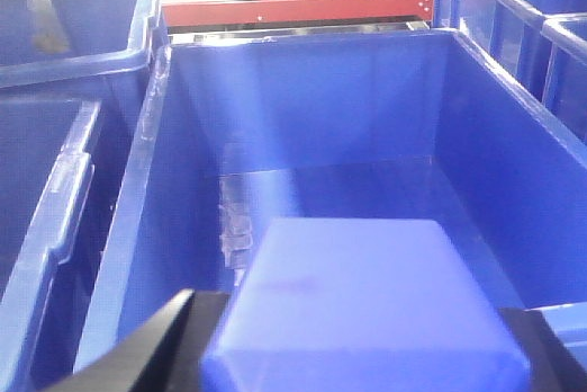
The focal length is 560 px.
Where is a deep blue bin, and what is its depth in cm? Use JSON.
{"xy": [361, 343], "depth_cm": 7.9}
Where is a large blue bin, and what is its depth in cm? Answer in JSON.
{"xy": [388, 125], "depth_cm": 71.3}
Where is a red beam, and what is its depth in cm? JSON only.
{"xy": [368, 5], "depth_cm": 119.7}
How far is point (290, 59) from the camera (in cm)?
64.8
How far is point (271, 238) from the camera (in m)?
0.12
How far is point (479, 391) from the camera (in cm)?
6.9
